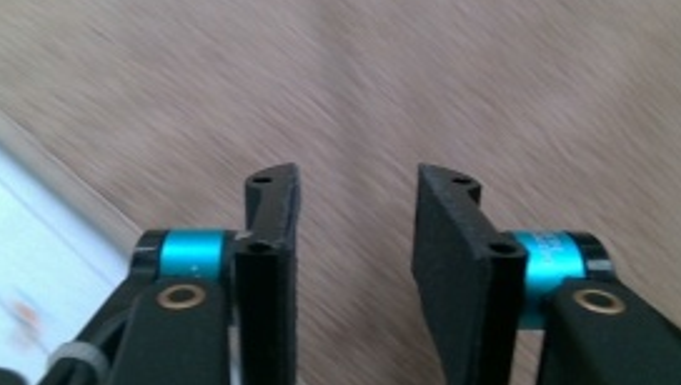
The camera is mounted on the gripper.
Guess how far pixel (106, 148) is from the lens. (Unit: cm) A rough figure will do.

The camera is 15 cm from pixel (106, 148).

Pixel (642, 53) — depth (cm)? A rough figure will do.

Depth: 19 cm.

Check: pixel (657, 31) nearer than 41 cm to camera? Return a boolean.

True

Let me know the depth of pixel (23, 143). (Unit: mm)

Pixel (23, 143) sits about 146 mm away.

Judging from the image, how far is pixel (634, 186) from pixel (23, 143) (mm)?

That's roughly 172 mm.

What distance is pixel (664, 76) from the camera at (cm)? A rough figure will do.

Its depth is about 18 cm.

